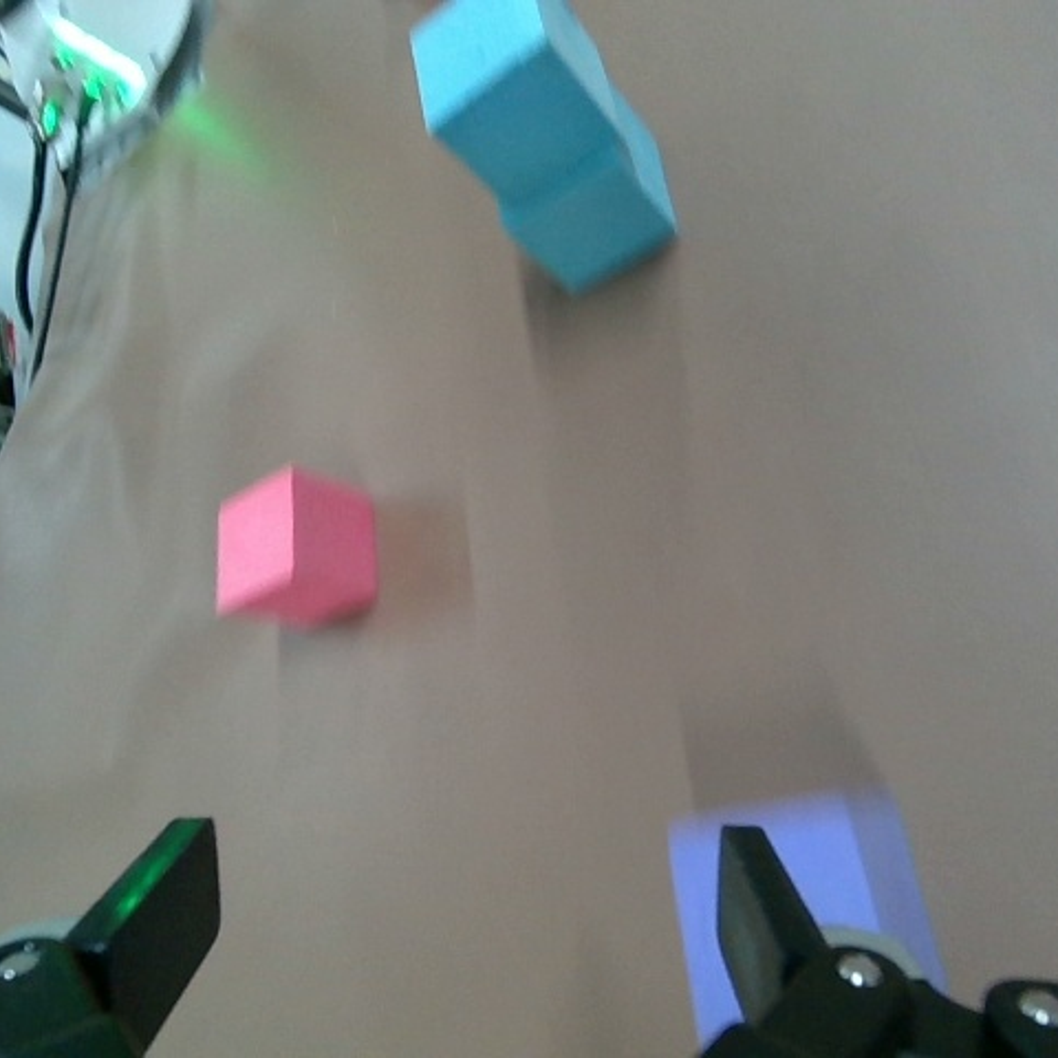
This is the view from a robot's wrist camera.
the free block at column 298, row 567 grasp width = 8.0 cm
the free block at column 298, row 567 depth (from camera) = 41.4 cm
